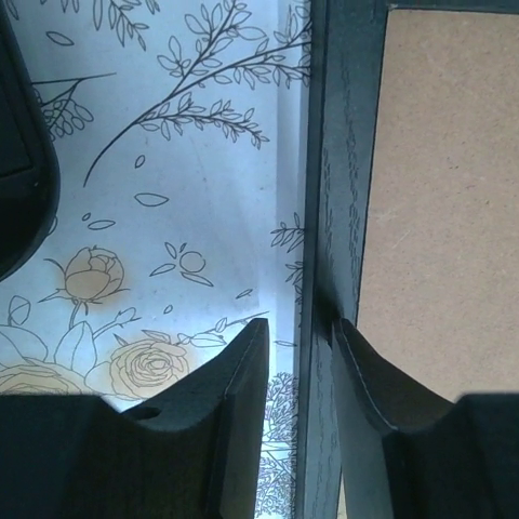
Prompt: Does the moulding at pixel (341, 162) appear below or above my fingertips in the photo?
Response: Above.

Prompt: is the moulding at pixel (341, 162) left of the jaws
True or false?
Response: False.

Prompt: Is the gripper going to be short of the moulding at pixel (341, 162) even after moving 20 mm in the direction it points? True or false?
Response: True.

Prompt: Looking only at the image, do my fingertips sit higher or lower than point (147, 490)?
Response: Higher.

